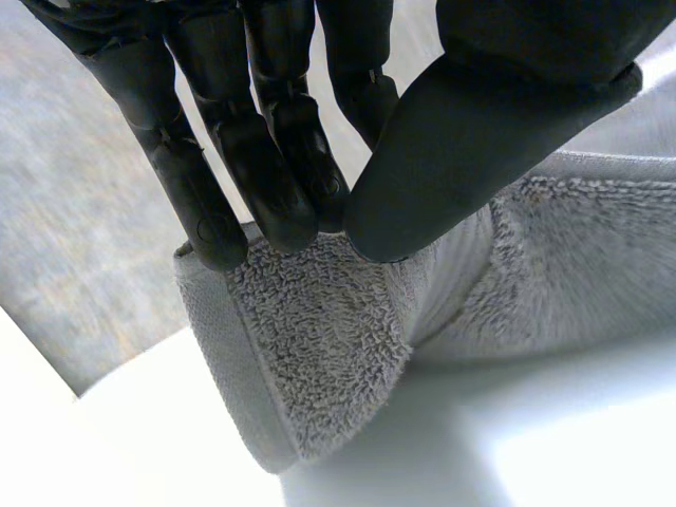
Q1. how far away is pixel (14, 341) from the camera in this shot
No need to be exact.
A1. 51cm from the camera.

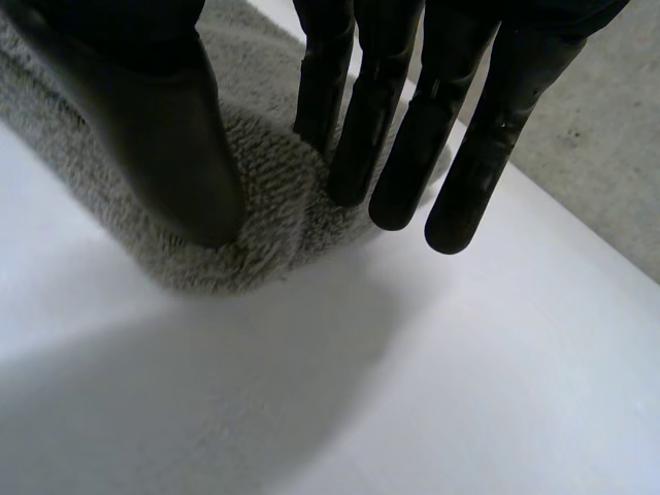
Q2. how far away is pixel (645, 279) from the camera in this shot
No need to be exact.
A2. 49cm from the camera.

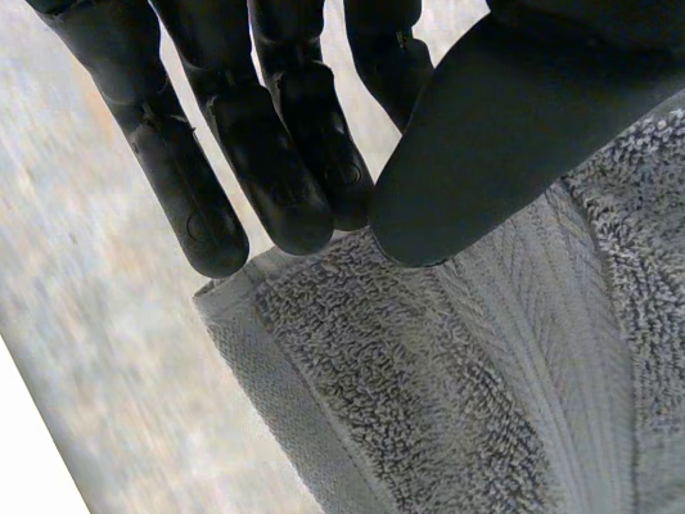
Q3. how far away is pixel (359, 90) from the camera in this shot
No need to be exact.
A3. 68cm from the camera.

